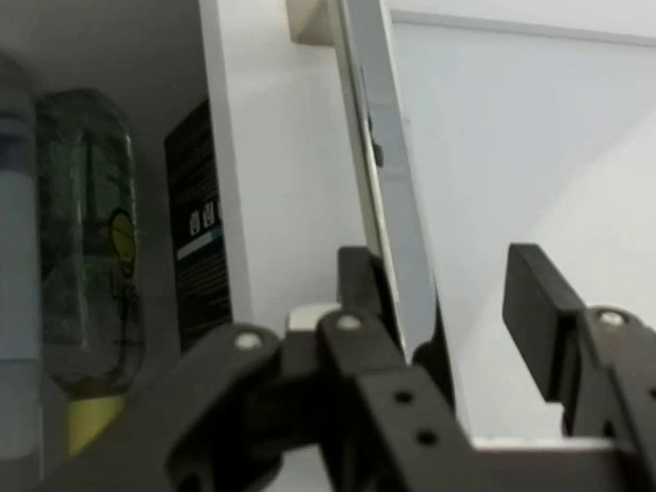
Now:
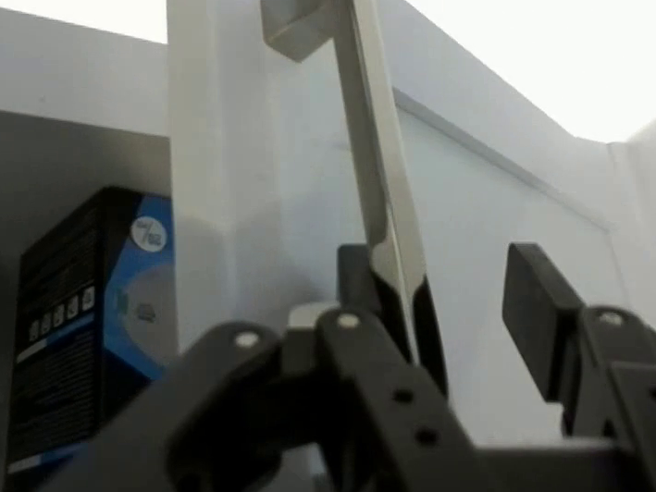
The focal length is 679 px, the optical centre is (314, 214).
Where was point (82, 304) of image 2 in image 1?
hidden
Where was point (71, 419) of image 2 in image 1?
hidden
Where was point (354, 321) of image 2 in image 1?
on the gripper
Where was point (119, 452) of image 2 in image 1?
on the gripper
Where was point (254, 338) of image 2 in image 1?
on the gripper
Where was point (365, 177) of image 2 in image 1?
moved
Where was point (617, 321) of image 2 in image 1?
on the gripper
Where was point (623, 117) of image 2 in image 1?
out of view
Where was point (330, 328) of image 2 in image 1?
on the gripper
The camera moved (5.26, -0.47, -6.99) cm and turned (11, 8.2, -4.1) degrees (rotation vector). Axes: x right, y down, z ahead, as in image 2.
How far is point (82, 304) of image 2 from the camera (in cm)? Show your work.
In image 1: hidden, so can't triangulate
Estimated depth ≈ 36.6 cm
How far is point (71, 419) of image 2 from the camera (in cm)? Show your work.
In image 1: hidden, so can't triangulate
Estimated depth ≈ 34.6 cm
